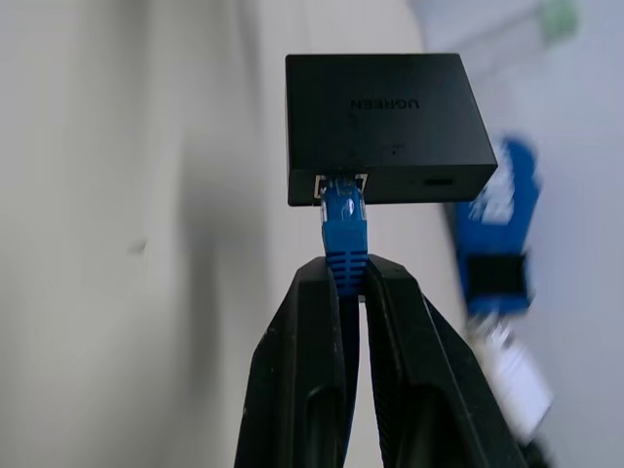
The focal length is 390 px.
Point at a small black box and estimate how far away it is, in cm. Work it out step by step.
Position in the image: (395, 121)
Edge pixels: (288, 130), (483, 127)
Apparent span = sqrt((483 - 288)^2 + (130 - 127)^2) = 195 px
True span ≈ 5.4 cm
Distance from the camera = focal length * true span / apparent span = 390 * 5.4 / 195 = 10.8 cm
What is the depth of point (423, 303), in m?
0.07
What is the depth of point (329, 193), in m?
0.10
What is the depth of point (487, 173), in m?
0.10
